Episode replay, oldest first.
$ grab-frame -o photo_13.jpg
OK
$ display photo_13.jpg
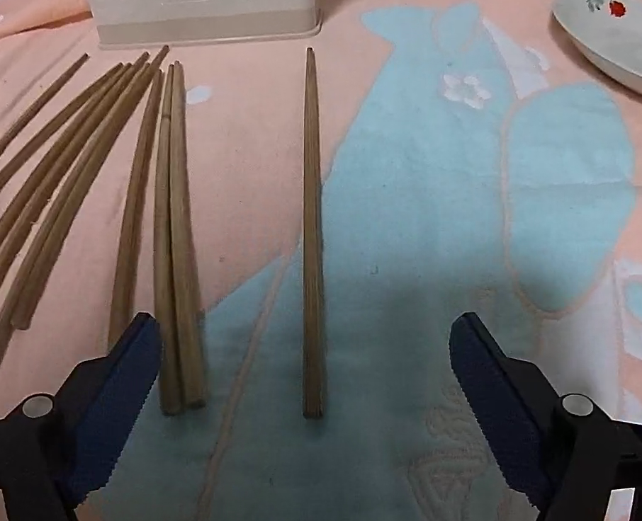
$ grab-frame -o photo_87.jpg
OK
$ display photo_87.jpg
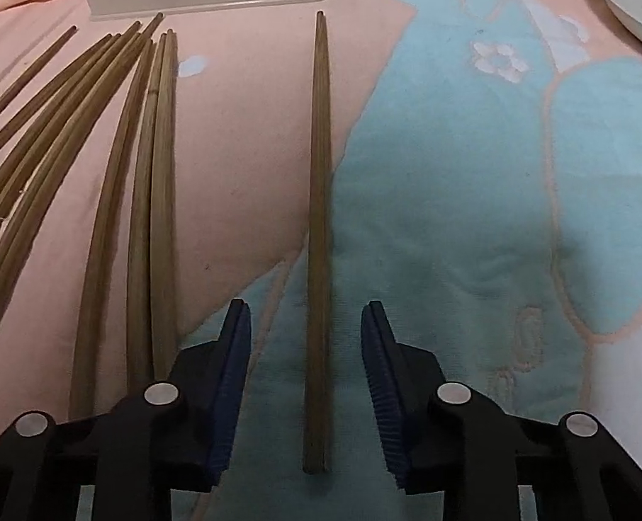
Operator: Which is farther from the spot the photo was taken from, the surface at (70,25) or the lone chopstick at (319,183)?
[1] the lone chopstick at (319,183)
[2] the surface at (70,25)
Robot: 2
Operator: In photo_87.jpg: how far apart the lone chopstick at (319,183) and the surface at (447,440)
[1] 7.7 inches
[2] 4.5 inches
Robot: 2
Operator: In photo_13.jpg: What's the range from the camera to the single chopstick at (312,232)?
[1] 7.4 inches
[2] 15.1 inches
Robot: 1
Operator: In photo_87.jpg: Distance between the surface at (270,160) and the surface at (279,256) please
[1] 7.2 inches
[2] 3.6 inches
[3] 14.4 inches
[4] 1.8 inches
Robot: 4
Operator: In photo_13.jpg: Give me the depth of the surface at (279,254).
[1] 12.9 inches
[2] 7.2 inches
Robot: 2
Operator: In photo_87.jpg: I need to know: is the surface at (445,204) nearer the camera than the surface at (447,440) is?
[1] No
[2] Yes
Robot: 1
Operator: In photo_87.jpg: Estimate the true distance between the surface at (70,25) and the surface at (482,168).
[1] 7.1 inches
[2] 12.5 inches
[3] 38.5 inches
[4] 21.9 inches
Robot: 2
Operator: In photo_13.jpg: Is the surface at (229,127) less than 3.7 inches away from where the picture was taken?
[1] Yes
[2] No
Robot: 2
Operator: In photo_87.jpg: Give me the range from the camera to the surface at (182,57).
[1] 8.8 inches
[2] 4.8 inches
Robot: 1
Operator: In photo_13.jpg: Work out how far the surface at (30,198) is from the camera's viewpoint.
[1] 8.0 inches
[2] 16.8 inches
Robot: 1
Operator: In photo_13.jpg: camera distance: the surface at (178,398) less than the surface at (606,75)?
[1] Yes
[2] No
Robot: 1
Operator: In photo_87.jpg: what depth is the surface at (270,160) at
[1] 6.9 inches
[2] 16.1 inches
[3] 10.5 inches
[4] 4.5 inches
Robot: 1
